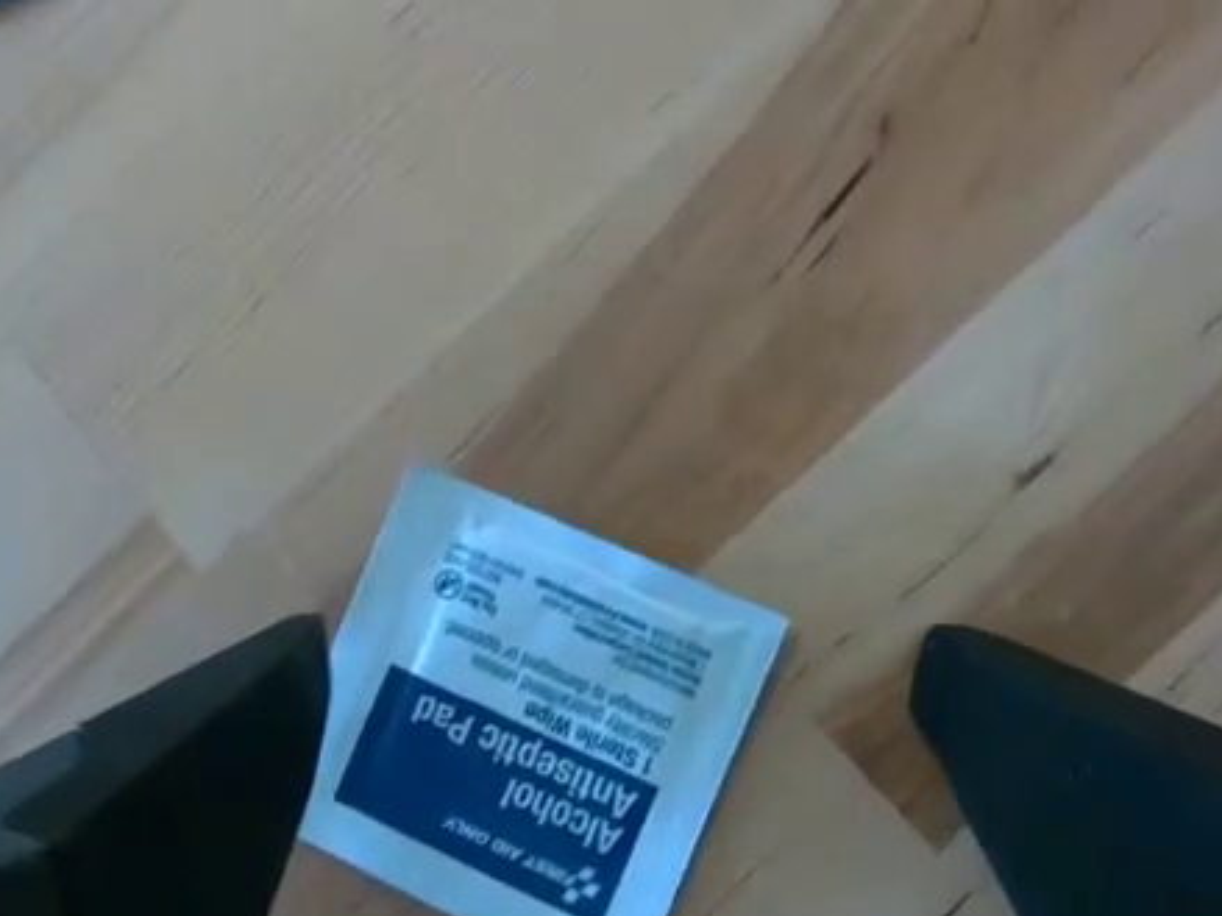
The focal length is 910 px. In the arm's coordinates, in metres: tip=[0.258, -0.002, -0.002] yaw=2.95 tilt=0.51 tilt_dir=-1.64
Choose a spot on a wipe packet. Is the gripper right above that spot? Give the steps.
Wipe packet: pixel (552, 666)
Spot straight below the gripper: (646, 666)
Error right in the image ~ -0.011 m
Error up in the image ~ 0.000 m
Image right, in the arm's axes = (cos(yaw), sin(yaw)) = (cos(2.95), sin(2.95)) = (-0.982, 0.190)
Image up, in the arm's axes = (-sin(yaw), cos(yaw)) = (-0.190, -0.982)
Move = error right * image right + error up * image up = -0.011 * (-0.982, 0.190) + 0.000 * (-0.190, -0.982) = (0.011, -0.002) m
New position = tip + move = (0.258, -0.002) + (0.011, -0.002) = (0.269, -0.004) m
Length of the move = sqrt(0.011**2 + (-0.002)**2) = 0.011 m
Lined up (within 0.02 m)? 0.011 < 0.02, so yes
